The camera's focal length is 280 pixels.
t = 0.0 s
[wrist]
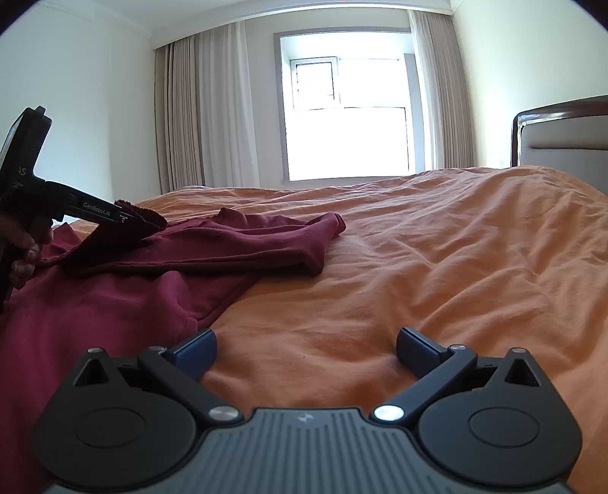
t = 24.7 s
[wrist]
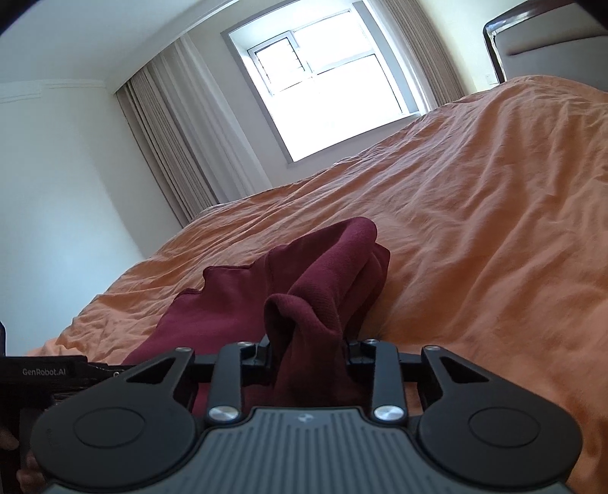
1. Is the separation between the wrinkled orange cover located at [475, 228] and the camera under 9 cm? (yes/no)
No.
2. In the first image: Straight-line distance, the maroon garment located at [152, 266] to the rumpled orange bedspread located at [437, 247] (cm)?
28
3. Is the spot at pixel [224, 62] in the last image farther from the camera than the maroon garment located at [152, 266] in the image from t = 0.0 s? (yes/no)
Yes.
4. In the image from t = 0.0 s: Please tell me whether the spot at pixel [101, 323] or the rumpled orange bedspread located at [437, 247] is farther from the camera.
rumpled orange bedspread located at [437, 247]
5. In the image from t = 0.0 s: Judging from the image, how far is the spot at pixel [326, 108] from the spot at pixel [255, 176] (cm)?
126
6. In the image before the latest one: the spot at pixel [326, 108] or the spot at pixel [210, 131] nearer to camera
spot at pixel [210, 131]
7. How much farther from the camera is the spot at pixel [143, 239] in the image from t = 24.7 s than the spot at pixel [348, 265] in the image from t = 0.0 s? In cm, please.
204
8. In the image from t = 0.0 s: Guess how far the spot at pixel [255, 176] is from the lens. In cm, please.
262
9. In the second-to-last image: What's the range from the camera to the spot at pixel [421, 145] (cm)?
273
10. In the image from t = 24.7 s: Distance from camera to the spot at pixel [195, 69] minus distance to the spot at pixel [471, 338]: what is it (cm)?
201
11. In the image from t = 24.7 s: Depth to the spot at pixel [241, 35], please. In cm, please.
219
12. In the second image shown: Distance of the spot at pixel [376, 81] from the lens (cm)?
260
